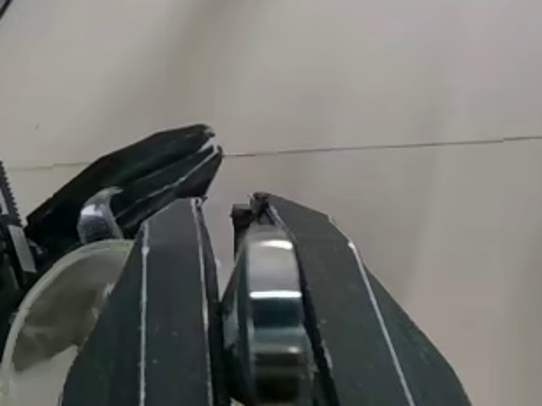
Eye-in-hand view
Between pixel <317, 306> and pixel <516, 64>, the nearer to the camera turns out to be pixel <317, 306>.
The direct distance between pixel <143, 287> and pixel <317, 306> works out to 1.8 centimetres.
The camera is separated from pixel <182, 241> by 8.1 centimetres.
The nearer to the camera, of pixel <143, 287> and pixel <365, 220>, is pixel <143, 287>.
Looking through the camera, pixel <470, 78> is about 28.6 centimetres away.
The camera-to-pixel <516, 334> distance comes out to 23.8 centimetres.
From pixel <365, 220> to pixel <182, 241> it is 21.4 centimetres.
